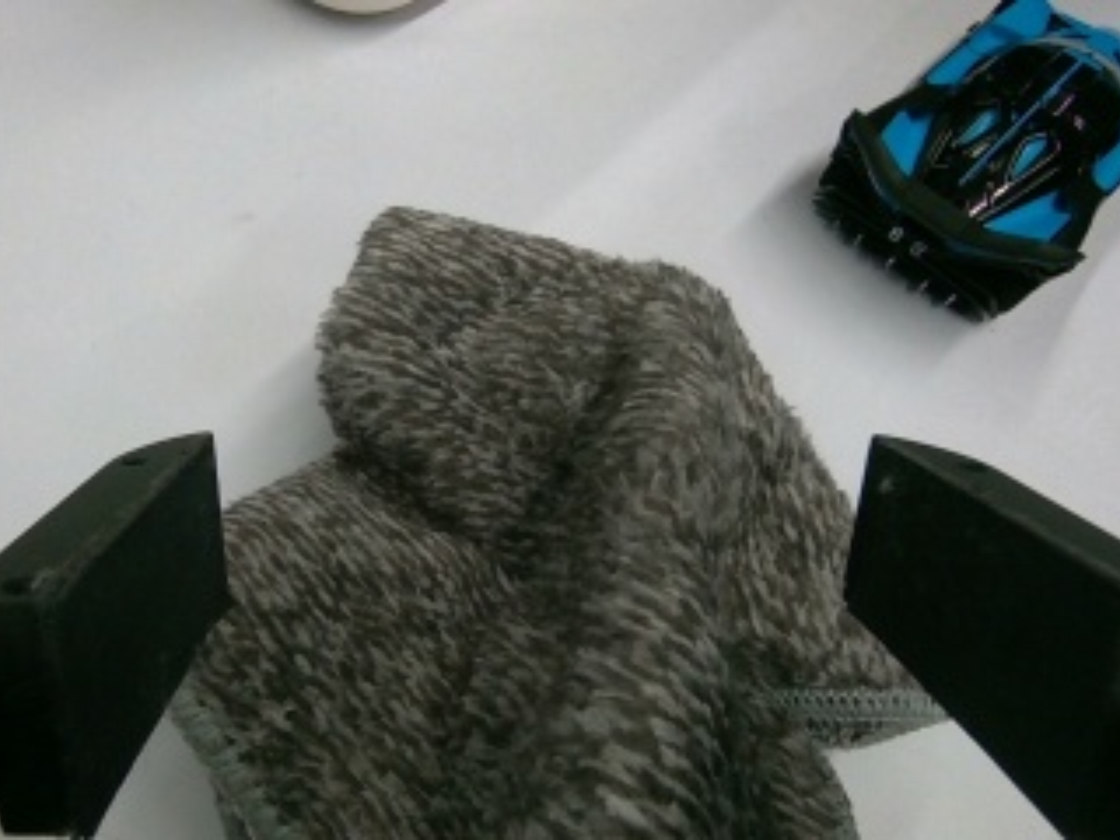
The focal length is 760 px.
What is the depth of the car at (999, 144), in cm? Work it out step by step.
Physical span ≈ 6.1 cm
Edges: (917, 83), (1094, 215)
Span in pixels = sqrt((1094 - 917)^2 + (215 - 83)^2) = 221 px
Depth = focal length * physical span / span in pixels = 760 * 6.1 / 221 = 21.0 cm
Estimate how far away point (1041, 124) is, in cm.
21.1
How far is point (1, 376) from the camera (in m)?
0.19
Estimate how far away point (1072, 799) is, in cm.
6.8
